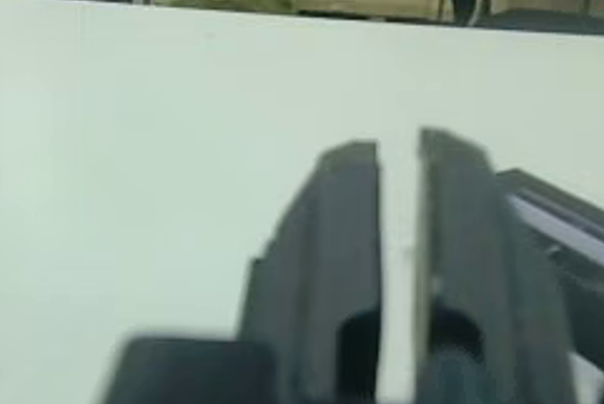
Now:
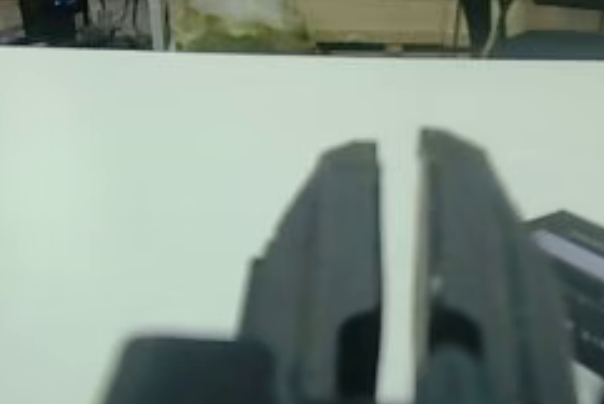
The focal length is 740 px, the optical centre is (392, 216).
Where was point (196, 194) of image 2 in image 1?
[158, 143]
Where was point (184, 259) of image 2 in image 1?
[140, 204]
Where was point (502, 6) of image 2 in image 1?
out of view
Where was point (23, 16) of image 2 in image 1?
out of view
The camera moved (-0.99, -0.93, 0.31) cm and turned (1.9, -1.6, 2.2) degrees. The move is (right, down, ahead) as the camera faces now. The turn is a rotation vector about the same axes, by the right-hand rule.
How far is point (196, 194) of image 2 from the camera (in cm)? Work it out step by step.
In image 1: (158, 143)
Lens distortion: small
Corrected for the turn = (158, 143) rotated by (-1.9, 1.6, -2.2) degrees = (179, 177)
Disparity in x = 179 - 196 = -17 px
Pixels from centre = 179 - 392 = -213 px
Depth = (focal length · move right - pixels from centre · move ahead) / disparity = (740 · (-0.99) - (-213) · 0.31) / (-17) = (-732.6 - (-66.03)) / (-17) = -666.57 / (-17) = 39.2 cm
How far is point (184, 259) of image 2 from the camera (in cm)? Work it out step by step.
In image 1: (140, 204)
Lens distortion: small
Corrected for the turn = (140, 204) rotated by (-1.9, 1.6, -2.2) degrees = (163, 238)
Disparity in x = 163 - 184 = -21 px
Pixels from centre = 163 - 392 = -229 px
Depth = (focal length · move right - pixels from centre · move ahead) / disparity = (740 · (-0.99) - (-229) · 0.31) / (-21) = (-732.6 - (-70.99)) / (-21) = -661.61 / (-21) = 31.5 cm
